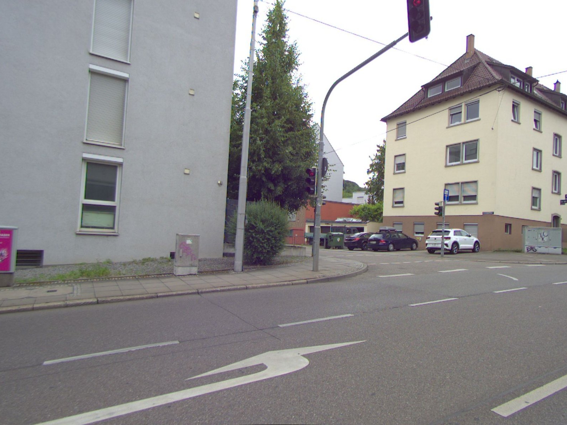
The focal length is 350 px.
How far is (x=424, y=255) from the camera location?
18.5 m

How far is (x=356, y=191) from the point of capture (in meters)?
77.4

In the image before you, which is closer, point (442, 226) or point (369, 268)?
point (369, 268)

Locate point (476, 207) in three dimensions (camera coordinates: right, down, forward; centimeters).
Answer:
(1363, -37, 2476)

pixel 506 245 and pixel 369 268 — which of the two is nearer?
pixel 369 268

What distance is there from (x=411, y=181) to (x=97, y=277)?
86.6 ft

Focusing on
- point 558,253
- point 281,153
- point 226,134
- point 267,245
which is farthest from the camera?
point 558,253

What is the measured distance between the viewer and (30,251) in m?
10.5

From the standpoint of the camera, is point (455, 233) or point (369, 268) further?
point (455, 233)

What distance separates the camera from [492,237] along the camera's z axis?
23.8 metres

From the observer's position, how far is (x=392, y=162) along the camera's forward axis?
31.6 meters

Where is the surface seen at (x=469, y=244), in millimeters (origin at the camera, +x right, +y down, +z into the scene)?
(12190, 2025, 22966)

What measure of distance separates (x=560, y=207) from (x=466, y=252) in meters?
15.4

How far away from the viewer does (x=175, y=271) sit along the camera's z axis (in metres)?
9.42

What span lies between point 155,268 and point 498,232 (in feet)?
77.2

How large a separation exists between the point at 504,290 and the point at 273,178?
29.7ft

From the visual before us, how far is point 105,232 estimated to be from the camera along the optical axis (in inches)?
439

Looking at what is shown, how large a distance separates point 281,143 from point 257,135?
4.10 ft

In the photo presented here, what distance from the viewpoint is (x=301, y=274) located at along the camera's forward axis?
978 centimetres

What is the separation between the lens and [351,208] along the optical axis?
4478 cm

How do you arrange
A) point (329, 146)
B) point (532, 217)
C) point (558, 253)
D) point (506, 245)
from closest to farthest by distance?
point (558, 253) < point (506, 245) < point (532, 217) < point (329, 146)

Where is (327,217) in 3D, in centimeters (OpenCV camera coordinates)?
(559, 69, 4481)

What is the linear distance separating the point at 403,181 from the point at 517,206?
8.47 metres
